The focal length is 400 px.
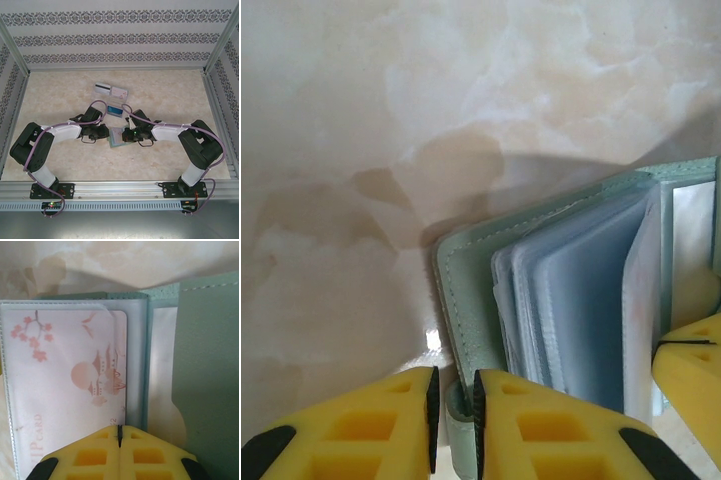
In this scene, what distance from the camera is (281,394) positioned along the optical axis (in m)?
0.085

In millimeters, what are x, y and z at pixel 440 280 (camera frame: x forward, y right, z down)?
(100, -10, 10)

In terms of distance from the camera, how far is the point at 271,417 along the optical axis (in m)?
0.084

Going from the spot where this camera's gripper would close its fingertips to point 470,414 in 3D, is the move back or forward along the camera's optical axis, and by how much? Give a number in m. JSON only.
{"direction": "forward", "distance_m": 0.018}

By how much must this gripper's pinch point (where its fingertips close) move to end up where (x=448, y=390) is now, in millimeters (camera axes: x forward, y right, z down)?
(16, -4, 7)

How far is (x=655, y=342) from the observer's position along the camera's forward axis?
14.4 centimetres

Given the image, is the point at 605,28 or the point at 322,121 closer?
the point at 322,121

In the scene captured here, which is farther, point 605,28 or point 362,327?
point 605,28

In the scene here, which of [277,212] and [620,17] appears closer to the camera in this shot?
[277,212]

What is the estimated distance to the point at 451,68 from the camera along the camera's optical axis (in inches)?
3.63

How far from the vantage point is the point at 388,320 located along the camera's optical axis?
0.096 meters

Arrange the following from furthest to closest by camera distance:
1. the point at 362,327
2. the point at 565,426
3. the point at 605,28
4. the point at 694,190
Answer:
the point at 694,190 → the point at 605,28 → the point at 362,327 → the point at 565,426

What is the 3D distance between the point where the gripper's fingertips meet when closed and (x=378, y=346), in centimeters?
2.2

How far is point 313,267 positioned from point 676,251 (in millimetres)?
123

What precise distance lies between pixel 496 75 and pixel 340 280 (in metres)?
0.063

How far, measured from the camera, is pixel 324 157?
8.1cm

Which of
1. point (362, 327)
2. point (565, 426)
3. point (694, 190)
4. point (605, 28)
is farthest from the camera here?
point (694, 190)

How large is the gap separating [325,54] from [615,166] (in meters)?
0.091

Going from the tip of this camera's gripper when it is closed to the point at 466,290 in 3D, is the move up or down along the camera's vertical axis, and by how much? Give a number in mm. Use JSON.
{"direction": "up", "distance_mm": 22}

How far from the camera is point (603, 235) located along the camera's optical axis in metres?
0.107

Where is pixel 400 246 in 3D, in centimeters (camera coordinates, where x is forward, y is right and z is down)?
(9.4, -1.9, 0.2)

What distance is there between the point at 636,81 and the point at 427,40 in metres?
0.072

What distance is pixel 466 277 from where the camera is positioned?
0.103 meters

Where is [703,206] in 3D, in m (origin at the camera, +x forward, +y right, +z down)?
(0.142, 0.078, -0.012)

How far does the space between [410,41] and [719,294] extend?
14.6cm

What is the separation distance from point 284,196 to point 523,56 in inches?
2.69

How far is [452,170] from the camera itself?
0.319ft
